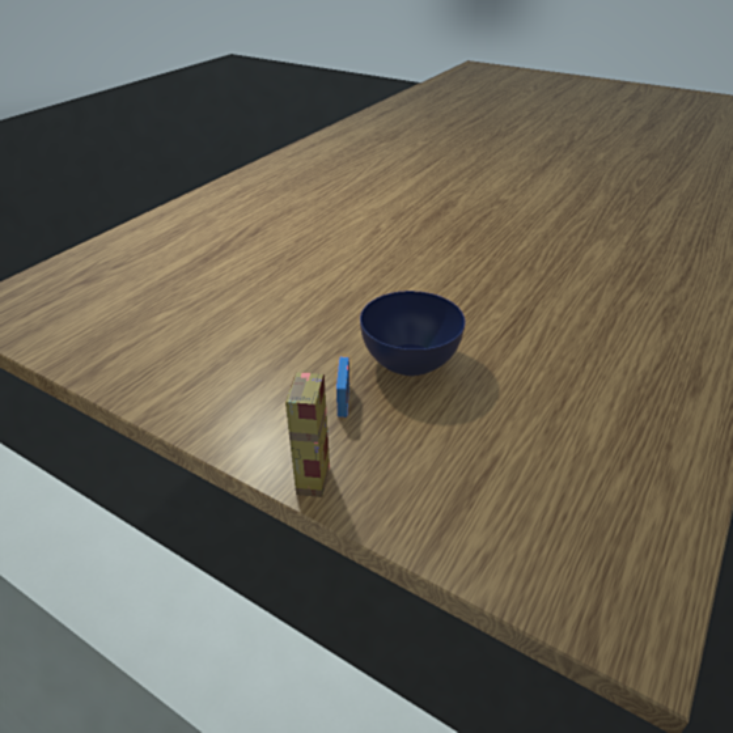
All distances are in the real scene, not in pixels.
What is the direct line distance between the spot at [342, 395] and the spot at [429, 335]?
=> 6.9 inches.
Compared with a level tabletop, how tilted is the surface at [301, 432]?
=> 90 deg.
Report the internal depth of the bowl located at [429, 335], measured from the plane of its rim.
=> 2.4 inches.
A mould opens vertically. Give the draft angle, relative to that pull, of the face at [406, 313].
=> 22 deg.
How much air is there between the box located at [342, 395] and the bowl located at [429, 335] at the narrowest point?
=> 1.1 inches.
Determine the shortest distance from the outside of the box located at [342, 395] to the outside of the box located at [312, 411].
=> 2.9 inches.
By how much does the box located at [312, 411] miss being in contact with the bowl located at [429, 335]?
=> 5.4 inches.
